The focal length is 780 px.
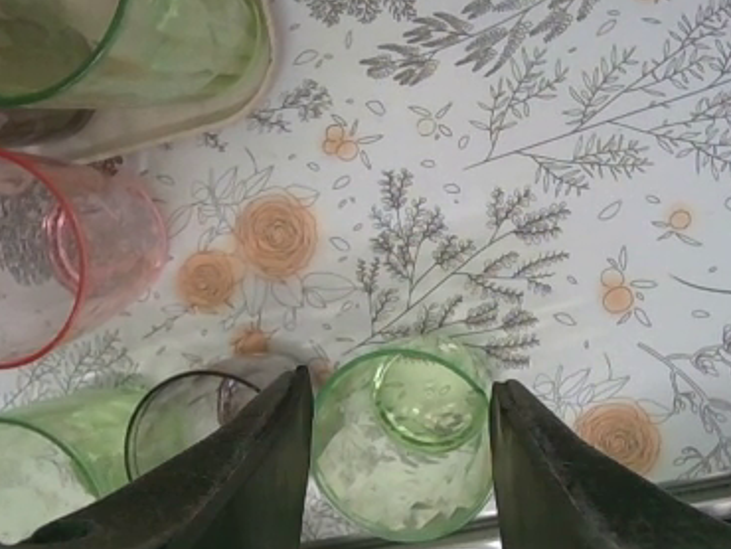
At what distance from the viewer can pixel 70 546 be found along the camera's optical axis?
0.070 m

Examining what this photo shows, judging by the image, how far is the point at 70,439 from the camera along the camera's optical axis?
0.300 m

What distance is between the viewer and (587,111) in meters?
0.326

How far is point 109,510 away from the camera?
84 mm

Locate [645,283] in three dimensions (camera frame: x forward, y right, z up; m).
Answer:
(0.330, 0.121, -0.004)

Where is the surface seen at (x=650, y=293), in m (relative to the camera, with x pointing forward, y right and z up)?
(0.330, 0.124, -0.008)

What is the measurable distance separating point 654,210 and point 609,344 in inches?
2.42

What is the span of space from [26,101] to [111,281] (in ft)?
0.324

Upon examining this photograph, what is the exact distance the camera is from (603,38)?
32.1 centimetres

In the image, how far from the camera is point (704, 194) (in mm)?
320

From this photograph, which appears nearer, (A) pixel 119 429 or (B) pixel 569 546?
(B) pixel 569 546

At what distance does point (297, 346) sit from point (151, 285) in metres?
0.076

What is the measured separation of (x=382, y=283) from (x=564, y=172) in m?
0.094

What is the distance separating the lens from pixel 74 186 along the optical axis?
29.9cm

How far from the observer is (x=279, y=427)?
4.51 inches

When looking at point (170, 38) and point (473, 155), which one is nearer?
point (170, 38)

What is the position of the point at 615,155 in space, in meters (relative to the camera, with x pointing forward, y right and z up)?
(0.326, 0.106, 0.051)

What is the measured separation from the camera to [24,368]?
1.319ft

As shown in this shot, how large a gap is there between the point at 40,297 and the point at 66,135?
0.082 meters

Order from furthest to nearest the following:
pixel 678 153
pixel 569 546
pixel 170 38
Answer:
pixel 678 153 > pixel 170 38 > pixel 569 546

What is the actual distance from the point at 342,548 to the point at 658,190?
22.4 cm

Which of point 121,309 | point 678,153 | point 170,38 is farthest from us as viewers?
point 121,309

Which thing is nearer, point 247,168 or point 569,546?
point 569,546
